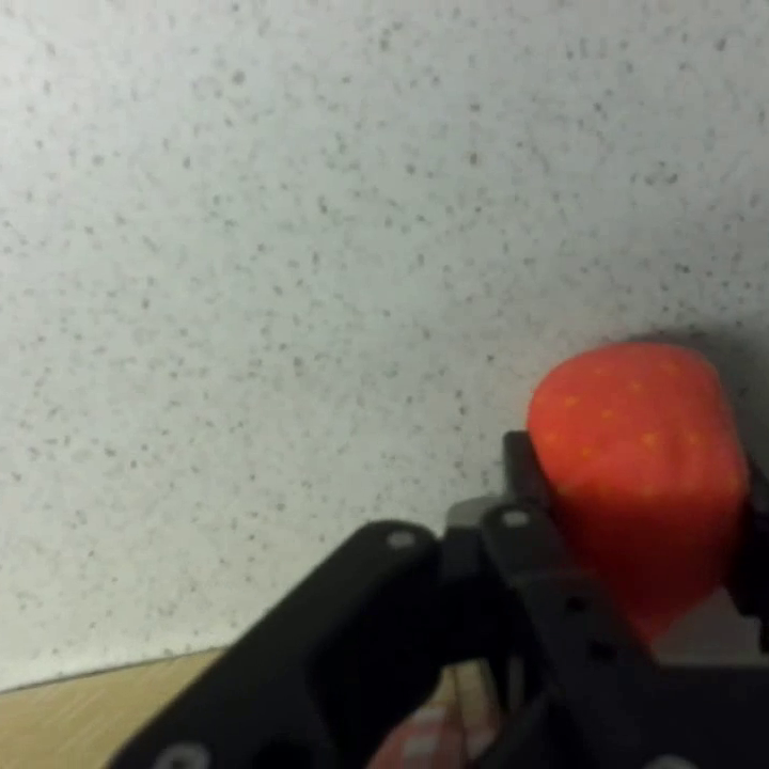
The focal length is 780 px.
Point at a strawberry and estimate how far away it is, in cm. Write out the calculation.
Pixel: (636, 426)
Endpoints: (601, 346), (697, 604)
Size in the image = √((697 − 601)² + (604 − 346)²) = 275 px
Actual size ≈ 5.4 cm
Depth = focal length × actual size ÷ size in the image = 780 × 5.4 ÷ 275 = 15.3 cm
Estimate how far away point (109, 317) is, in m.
0.19
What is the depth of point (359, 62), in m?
0.16
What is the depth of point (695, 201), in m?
0.17
